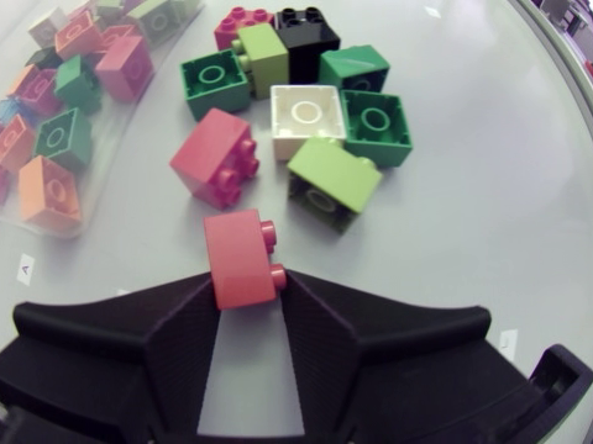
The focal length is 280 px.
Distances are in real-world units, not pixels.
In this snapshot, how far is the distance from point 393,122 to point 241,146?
0.257ft

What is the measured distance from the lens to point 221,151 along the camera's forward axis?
10.2 centimetres

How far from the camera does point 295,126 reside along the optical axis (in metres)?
0.119

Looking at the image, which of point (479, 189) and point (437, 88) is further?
point (437, 88)

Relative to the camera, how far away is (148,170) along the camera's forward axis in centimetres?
13.2

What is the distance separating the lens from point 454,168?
0.141m

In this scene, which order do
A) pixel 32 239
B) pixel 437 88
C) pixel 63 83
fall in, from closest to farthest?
pixel 63 83, pixel 32 239, pixel 437 88

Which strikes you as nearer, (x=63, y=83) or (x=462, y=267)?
(x=63, y=83)

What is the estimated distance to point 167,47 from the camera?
15.5 centimetres

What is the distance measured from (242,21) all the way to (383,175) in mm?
129

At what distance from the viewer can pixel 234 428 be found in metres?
0.098

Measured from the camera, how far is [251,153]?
0.368 feet

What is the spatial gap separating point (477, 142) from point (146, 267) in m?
0.203

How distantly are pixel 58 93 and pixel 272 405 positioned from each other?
0.537 feet

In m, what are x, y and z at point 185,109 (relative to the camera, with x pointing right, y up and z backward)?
(-0.063, 0.066, -0.144)

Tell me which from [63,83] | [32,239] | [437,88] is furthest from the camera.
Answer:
[437,88]

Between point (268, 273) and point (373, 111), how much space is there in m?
0.089

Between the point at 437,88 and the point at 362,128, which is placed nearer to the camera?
the point at 362,128

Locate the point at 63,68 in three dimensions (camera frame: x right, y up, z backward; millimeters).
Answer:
(-95, 64, -73)

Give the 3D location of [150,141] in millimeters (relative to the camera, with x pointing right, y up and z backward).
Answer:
(-81, 45, -137)

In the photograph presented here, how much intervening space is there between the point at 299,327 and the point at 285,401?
4.9 centimetres

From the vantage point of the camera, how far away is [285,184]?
0.436 ft

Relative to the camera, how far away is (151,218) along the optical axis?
0.124m
